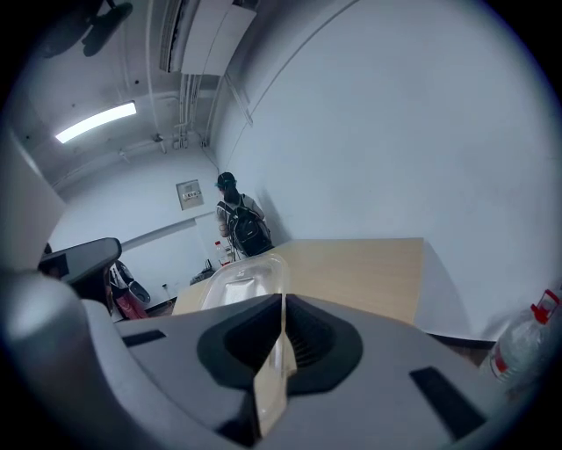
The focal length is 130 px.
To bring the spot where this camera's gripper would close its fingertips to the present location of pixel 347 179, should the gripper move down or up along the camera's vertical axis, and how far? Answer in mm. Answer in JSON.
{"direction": "up", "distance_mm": 325}

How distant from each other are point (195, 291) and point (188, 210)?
2.211 m

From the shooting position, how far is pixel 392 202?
0.551m

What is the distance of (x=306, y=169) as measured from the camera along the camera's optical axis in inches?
35.87

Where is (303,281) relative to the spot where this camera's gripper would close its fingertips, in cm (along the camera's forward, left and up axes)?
(41.0, -8.6, -17.2)

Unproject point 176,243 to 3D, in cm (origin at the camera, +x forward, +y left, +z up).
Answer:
(218.8, 210.6, -33.9)

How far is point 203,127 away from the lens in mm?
2007

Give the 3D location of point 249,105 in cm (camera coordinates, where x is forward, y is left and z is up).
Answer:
(113.2, 37.4, 131.9)

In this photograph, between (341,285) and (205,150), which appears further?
(205,150)

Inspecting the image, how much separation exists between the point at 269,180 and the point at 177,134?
229.8cm

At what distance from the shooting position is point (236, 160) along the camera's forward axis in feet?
5.792

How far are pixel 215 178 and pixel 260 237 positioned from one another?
2.170m

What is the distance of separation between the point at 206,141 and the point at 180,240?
2.139 m

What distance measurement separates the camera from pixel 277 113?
0.914m

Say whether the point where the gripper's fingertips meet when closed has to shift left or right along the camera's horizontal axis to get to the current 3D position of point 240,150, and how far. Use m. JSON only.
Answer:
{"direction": "left", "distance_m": 0.579}

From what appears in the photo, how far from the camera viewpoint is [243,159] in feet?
5.228

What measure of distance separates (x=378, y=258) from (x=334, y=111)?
0.813 m

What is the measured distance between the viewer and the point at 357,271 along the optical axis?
1.497ft

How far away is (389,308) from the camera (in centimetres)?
24.6

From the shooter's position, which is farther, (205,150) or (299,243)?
(205,150)

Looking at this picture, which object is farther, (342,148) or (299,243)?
(299,243)

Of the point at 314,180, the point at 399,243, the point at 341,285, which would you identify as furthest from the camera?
the point at 314,180

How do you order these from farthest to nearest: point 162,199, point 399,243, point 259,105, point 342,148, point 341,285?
1. point 162,199
2. point 259,105
3. point 342,148
4. point 399,243
5. point 341,285

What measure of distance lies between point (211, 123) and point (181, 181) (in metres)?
1.260

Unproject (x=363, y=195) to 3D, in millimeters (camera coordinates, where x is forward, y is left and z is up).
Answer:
(664, -438, 172)

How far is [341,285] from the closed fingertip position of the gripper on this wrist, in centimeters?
40.1

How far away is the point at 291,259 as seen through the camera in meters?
0.791
